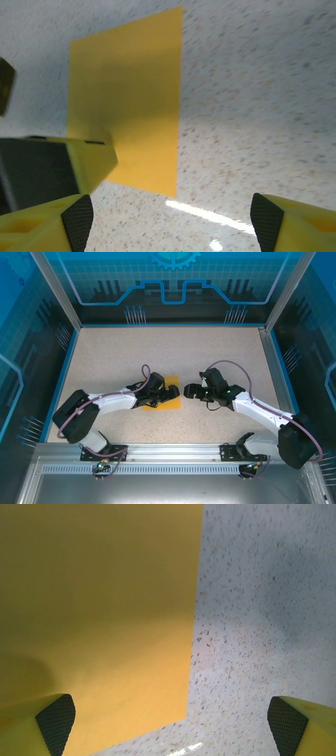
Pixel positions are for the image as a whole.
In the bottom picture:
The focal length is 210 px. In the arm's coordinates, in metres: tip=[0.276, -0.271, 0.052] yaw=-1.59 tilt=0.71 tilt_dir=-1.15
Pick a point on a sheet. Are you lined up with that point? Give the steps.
Sheet: pixel (99, 609)
Going straight down, the gripper lands at: (130, 675)
Offset right in the picture ≈ -0.016 m
Offset up in the picture ≈ 0.042 m
Picture right, in the arm's axes = (cos(yaw), sin(yaw)) = (cos(-1.59), sin(-1.59)) = (-0.019, -1.000)
Picture up, in the arm's axes = (-sin(yaw), cos(yaw)) = (1.000, -0.019)
Move = offset right × picture right + offset up × picture up = -0.016 × (-0.019, -1.000) + 0.042 × (1.000, -0.019) = (0.042, 0.015) m
Goal = tip + move = (0.276, -0.271) + (0.042, 0.015) = (0.318, -0.256) m
Distance to move = √(0.042² + 0.015²) = 0.045 m
Lined up (within 0.02 m)? 0.045 ≥ 0.02, so no
